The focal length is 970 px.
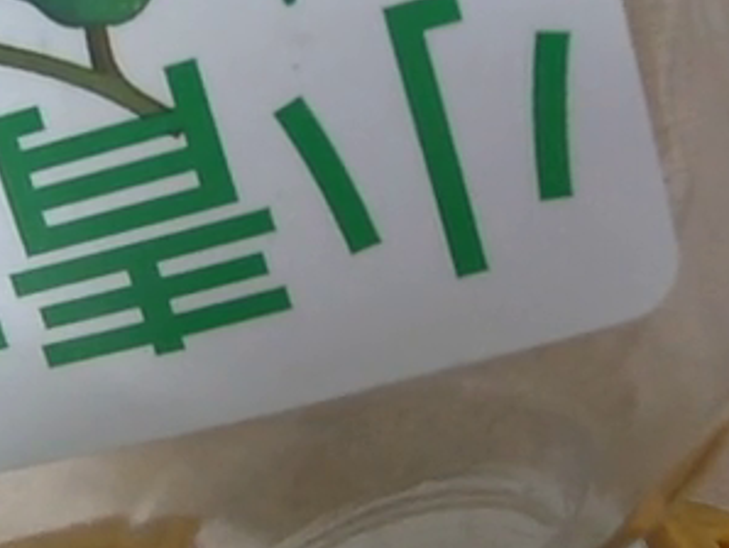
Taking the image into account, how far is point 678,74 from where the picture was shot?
3.34 inches

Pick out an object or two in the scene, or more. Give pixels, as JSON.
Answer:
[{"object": "lime-label bottle", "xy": [201, 35]}]

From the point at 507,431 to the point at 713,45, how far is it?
42 mm

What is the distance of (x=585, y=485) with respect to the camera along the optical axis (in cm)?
10.0

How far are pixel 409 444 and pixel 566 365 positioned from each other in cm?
1.8

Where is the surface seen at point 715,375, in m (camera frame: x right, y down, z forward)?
(0.035, 0.010, 0.095)

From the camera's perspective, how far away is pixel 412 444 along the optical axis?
3.87 inches

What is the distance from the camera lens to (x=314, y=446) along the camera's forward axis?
0.100 m

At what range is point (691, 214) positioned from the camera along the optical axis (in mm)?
90

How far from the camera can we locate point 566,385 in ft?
0.314

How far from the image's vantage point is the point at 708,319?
93 millimetres

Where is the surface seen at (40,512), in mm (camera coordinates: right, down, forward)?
(-34, 25, 106)

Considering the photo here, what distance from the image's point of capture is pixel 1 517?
107 mm
